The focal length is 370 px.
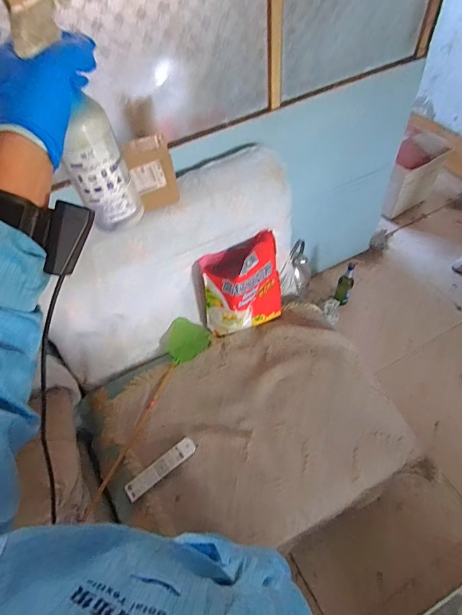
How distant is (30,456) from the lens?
88.5cm

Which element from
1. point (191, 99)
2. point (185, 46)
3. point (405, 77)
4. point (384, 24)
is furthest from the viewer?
point (405, 77)

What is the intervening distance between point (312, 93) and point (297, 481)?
1.19m

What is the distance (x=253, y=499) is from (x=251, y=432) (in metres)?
0.17

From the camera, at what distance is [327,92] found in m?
1.25

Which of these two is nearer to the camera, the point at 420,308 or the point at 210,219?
the point at 210,219

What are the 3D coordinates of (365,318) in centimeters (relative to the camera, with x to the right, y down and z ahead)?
(67.0, 5.5, 186.4)

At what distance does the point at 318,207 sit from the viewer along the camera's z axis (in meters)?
1.67

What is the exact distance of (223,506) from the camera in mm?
969

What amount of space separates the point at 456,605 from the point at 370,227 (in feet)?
5.16

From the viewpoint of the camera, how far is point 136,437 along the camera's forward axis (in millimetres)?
1075

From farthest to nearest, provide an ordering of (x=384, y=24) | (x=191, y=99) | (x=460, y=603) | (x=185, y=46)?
(x=384, y=24)
(x=191, y=99)
(x=185, y=46)
(x=460, y=603)

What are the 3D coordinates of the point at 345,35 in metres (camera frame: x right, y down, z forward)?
(0.350, -0.832, 1.139)

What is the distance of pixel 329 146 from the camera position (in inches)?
56.46

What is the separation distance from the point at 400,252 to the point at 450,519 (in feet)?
4.22

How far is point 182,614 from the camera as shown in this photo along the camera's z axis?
0.21m

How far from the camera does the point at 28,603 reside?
18.1 cm

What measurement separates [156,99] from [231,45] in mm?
248

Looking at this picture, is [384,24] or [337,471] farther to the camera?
[384,24]

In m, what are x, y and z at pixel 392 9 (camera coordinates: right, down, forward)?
(0.498, -0.920, 1.151)

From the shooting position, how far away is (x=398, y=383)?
5.350 feet

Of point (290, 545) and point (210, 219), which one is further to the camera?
point (290, 545)

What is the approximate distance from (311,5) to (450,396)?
1.50 m
